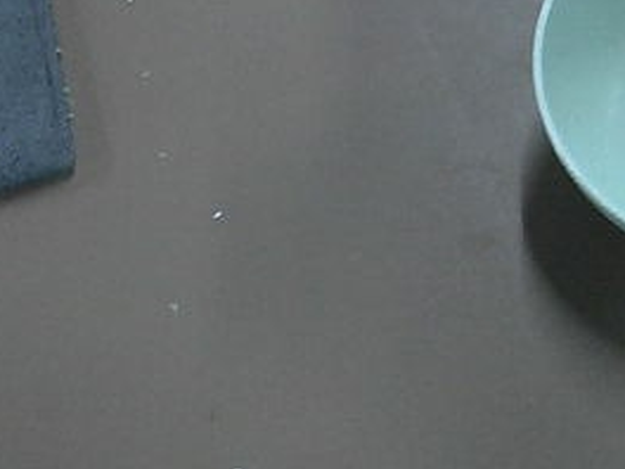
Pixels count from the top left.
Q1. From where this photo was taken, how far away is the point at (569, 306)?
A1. about 0.369 m

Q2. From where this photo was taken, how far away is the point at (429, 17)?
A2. about 0.413 m

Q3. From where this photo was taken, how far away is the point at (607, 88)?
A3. about 0.363 m

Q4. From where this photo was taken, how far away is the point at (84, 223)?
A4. about 0.418 m

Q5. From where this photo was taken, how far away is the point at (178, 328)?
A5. about 0.397 m

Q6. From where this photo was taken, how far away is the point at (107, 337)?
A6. about 0.402 m

